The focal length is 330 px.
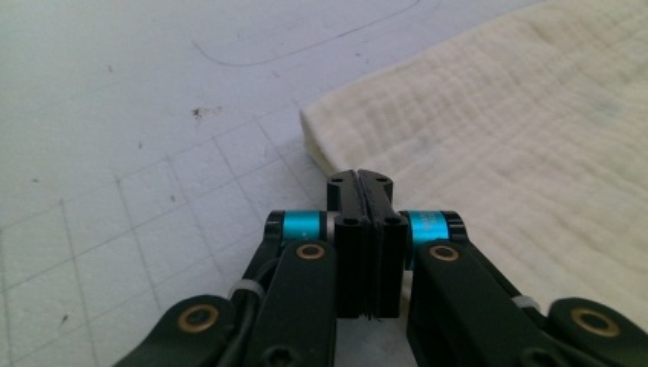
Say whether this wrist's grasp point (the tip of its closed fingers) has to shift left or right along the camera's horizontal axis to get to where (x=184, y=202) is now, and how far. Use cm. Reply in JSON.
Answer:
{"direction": "left", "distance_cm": 6.2}

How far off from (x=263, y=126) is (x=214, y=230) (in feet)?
0.169

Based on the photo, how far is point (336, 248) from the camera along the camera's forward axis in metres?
0.078

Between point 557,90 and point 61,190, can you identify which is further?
point 557,90

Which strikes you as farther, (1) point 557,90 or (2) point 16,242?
(1) point 557,90

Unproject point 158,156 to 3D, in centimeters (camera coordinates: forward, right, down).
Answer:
(13.5, -6.8, -1.1)

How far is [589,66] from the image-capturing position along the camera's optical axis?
17.2 centimetres

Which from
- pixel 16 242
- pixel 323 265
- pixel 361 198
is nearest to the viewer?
pixel 323 265

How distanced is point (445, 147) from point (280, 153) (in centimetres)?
7.0

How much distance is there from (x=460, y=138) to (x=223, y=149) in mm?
101

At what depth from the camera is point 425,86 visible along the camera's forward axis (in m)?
0.151

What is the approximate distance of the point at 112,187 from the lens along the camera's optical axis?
12.6cm

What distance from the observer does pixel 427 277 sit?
0.067 metres

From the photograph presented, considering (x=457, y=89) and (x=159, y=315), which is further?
(x=457, y=89)

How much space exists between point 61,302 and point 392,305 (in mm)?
102

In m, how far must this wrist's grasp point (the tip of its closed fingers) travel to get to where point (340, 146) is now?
0.030

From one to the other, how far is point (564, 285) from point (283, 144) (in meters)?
0.113

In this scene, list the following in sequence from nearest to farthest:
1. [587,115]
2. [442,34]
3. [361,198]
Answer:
[361,198] < [587,115] < [442,34]

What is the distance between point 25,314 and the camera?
0.331ft

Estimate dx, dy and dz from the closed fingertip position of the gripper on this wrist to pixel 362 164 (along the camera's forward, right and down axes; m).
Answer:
(0.018, 0.006, -0.015)

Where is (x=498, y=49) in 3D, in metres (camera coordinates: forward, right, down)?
(0.167, 0.089, -0.068)

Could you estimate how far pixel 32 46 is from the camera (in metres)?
0.173

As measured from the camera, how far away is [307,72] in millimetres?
165

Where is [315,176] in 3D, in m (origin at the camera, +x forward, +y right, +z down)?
(0.131, -0.003, -0.003)

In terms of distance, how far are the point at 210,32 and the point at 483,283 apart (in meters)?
0.183

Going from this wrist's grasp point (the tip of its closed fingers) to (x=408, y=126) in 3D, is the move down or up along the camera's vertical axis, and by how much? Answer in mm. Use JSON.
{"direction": "up", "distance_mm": 32}

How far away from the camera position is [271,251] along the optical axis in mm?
79
